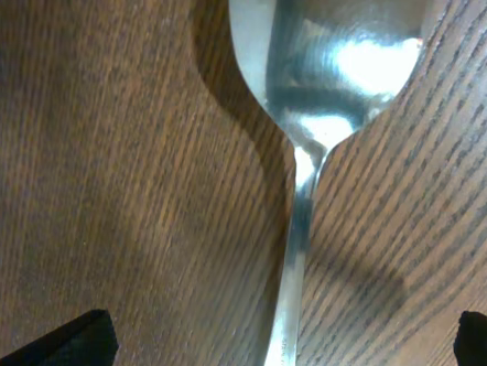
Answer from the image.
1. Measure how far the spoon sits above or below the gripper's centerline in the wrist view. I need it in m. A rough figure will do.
up by 0.07 metres
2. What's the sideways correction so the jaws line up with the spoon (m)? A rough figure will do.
right by 0.01 metres
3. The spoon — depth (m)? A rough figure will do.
0.08 metres
